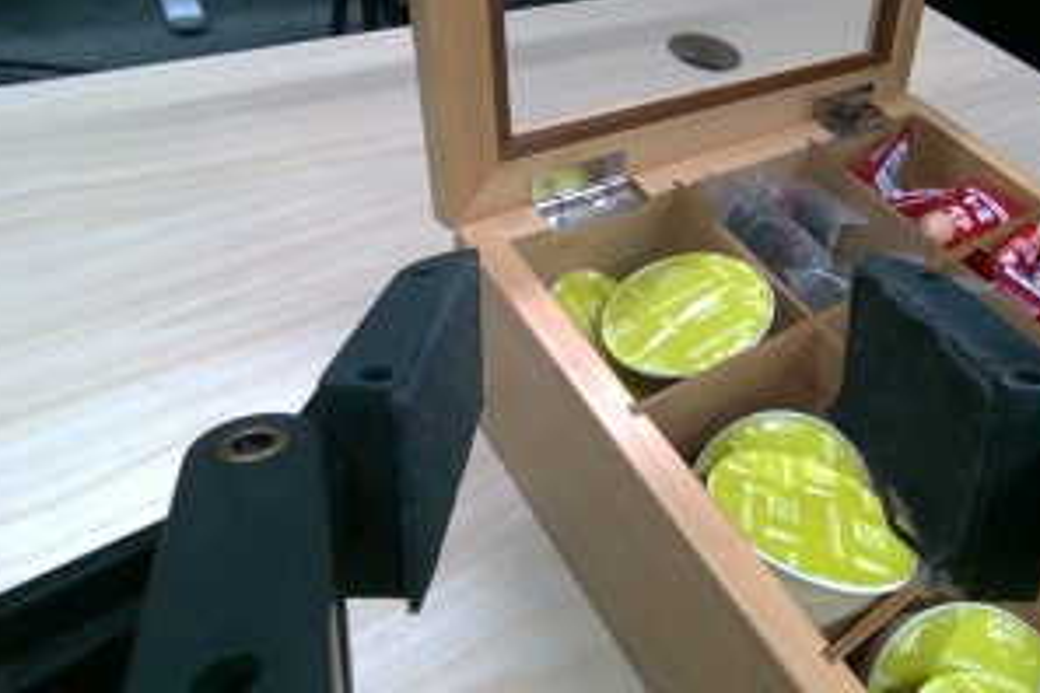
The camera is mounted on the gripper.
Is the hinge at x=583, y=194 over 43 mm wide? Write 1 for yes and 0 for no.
0
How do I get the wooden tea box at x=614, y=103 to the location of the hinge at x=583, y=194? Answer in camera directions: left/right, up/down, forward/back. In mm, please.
11 mm left / 32 mm down / 9 mm back
